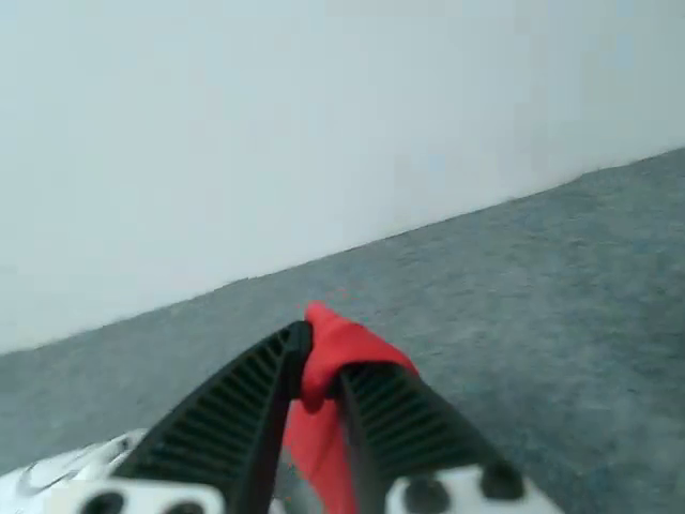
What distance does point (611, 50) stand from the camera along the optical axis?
1.561 feet

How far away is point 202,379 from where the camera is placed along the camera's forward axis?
455 millimetres

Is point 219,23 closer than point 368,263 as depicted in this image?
Yes

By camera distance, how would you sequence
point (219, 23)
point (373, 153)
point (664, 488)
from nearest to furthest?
1. point (664, 488)
2. point (219, 23)
3. point (373, 153)

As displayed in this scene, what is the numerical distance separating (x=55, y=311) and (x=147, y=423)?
18.7 cm

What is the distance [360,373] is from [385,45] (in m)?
0.389

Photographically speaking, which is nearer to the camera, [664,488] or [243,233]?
[664,488]

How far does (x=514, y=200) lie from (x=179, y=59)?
1.235ft

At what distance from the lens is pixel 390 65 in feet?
1.454

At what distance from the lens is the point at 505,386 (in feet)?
1.239

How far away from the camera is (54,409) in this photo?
1.547 feet

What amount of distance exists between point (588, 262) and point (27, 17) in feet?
1.698

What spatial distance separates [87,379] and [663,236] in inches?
22.89

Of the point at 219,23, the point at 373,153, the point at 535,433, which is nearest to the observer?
the point at 535,433

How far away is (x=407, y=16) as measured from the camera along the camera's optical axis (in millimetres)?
422

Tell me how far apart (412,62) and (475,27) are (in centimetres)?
6.3

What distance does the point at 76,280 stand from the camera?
507mm

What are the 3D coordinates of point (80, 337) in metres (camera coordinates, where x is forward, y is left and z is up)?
(0.544, 0.291, -0.089)

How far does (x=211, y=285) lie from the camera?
1.789 feet

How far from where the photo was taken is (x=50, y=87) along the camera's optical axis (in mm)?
401

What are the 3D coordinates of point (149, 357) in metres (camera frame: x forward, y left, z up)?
(0.495, 0.195, -0.100)

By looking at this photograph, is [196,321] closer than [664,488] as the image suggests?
No

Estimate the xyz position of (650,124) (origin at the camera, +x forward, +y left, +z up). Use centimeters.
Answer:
(53.5, -34.2, 14.8)
